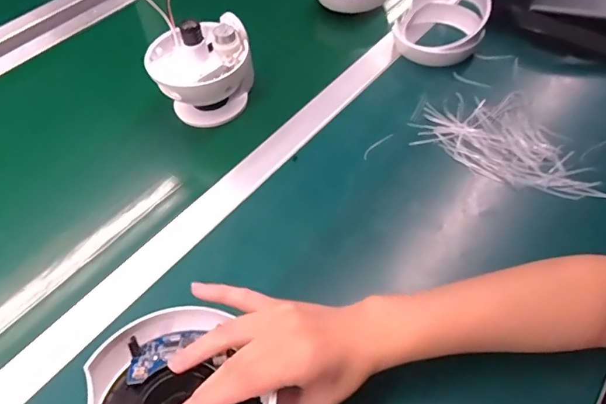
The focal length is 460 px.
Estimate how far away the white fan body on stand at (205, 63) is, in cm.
55.5
